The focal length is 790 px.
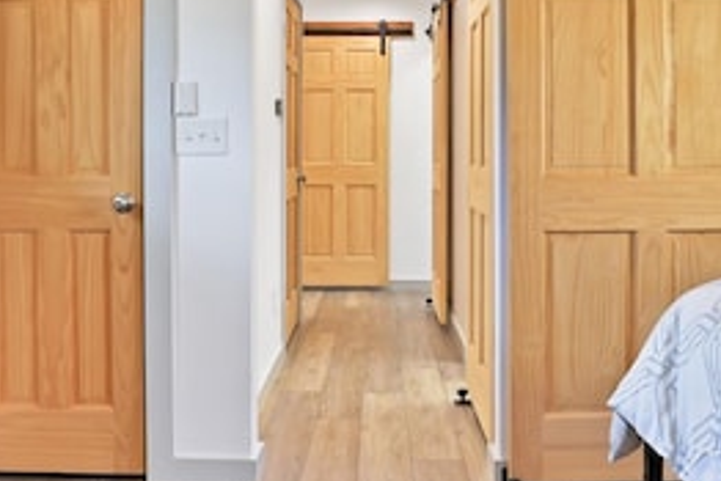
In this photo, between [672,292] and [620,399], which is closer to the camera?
[620,399]

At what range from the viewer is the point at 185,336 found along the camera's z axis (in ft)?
8.60

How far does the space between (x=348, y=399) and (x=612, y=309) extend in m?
1.43

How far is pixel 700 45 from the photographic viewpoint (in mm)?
2466

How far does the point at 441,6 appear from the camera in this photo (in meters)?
4.71

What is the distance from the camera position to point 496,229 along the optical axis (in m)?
2.63

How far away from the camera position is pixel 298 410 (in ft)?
11.3

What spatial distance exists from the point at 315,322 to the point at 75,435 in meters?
2.67

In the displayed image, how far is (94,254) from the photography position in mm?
2649

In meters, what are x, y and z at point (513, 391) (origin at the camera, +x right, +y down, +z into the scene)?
(0.49, 0.47, 2.57)

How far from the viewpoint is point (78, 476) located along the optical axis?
2726 mm

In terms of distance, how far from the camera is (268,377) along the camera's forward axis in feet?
12.0

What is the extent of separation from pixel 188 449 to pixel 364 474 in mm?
591

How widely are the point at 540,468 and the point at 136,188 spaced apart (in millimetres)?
1590

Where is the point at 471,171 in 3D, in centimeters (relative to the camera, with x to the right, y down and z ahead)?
(48, -31, 339)

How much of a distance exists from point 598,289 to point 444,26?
2.60 m

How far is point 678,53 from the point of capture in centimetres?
247

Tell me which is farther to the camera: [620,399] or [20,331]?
[20,331]

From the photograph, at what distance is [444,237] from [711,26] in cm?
280

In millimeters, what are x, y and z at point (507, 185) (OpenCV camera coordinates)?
(480, -187, 2546)
